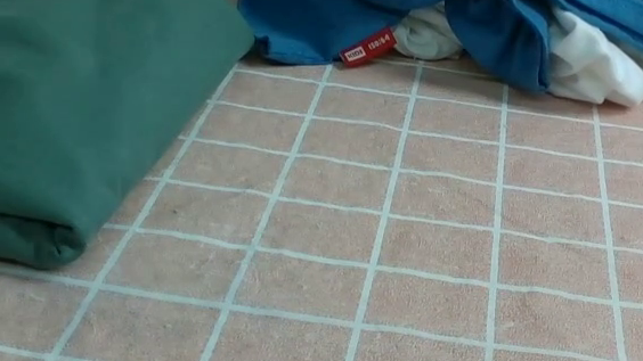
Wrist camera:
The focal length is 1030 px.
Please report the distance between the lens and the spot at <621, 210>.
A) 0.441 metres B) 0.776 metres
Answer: A) 0.441 metres
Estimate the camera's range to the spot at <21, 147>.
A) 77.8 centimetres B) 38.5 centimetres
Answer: B) 38.5 centimetres
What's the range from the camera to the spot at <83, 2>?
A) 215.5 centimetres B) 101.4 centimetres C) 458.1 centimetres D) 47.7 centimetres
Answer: D) 47.7 centimetres
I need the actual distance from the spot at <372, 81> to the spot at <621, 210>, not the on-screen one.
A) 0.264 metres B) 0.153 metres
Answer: B) 0.153 metres
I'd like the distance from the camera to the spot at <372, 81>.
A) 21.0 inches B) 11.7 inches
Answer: A) 21.0 inches
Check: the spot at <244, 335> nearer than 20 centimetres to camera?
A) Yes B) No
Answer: B) No
